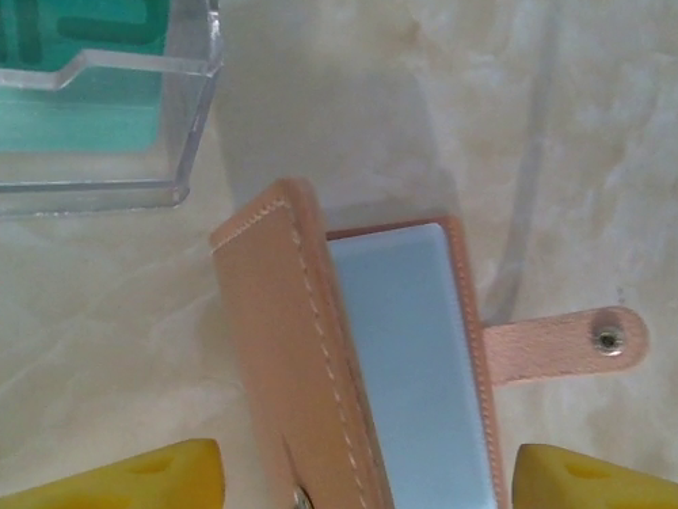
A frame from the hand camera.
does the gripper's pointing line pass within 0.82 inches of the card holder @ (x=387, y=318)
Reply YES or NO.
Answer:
YES
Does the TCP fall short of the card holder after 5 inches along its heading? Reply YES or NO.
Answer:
NO
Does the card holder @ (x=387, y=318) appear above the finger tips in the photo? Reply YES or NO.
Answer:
YES
